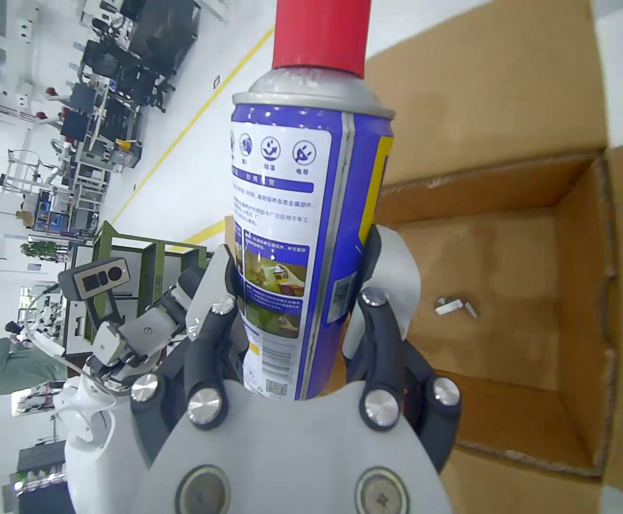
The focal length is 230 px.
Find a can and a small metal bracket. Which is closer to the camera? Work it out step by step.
Can: at (301, 194), depth ≈ 7.8 cm
Small metal bracket: at (454, 306), depth ≈ 30.4 cm
Compare the depths: 7.8 < 30.4
Closer: can
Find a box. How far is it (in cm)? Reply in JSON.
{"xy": [486, 97], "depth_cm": 16.3}
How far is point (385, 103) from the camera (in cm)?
20.9
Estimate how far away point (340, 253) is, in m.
0.092
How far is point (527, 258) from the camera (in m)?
0.269
